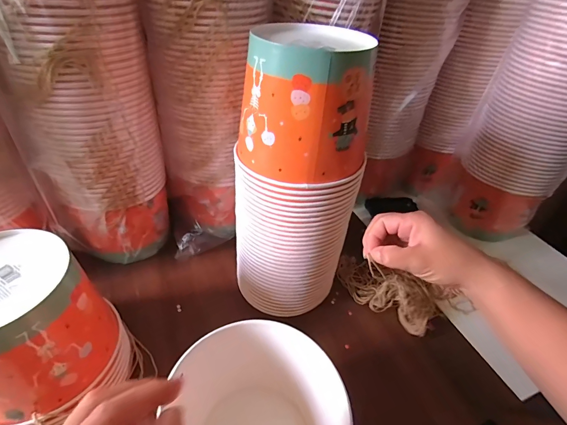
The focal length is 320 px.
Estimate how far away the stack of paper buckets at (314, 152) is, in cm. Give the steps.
Opposite edges: (312, 23), (283, 317)
True size: about 39.8 cm
Size in pixels = sqrt((312 - 283)^2 + (317 - 23)^2) = 295 px
Depth = focal length * true size / size in pixels = 320 * 39.8 / 295 = 43.2 cm
